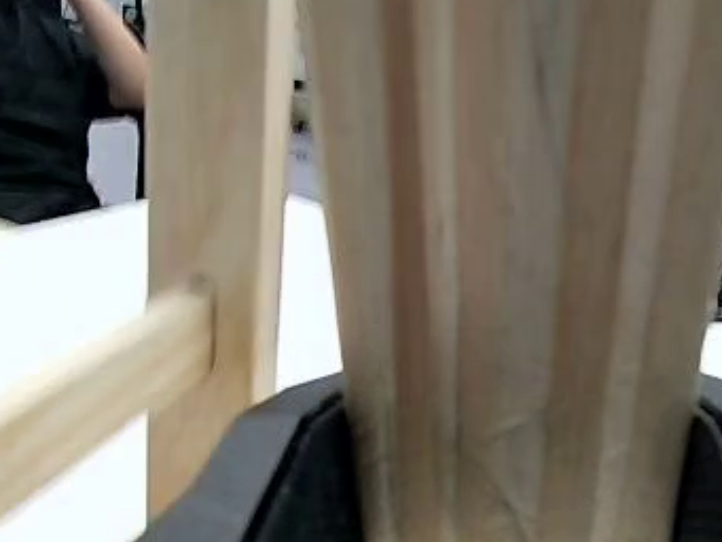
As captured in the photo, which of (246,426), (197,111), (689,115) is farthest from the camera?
(197,111)

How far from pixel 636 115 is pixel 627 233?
1.2cm

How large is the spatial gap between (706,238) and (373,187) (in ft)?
0.115

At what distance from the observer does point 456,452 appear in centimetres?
7.5

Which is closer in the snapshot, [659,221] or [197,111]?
[659,221]

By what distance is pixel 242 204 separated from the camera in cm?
20.2

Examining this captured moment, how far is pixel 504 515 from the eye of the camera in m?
0.077

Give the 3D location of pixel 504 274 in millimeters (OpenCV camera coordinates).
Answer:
(15, 0, 67)

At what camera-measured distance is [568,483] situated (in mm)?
73

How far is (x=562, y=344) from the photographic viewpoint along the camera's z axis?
2.63 inches

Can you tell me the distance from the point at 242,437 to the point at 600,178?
0.050 metres

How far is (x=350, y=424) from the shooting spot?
0.271 feet

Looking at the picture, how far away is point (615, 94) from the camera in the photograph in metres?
0.060

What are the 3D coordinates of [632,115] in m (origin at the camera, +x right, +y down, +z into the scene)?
(0.026, -0.015, 0.060)

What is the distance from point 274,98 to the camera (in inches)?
7.72

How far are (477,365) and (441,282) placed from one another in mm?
10

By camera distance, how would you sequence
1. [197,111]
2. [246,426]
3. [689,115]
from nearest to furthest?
[689,115], [246,426], [197,111]

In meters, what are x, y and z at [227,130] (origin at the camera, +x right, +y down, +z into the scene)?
(-0.036, -0.039, 0.200)

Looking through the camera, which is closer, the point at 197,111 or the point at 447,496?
the point at 447,496

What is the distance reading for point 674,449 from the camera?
6.9 cm

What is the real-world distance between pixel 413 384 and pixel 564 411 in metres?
0.018

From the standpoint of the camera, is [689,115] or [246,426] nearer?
[689,115]
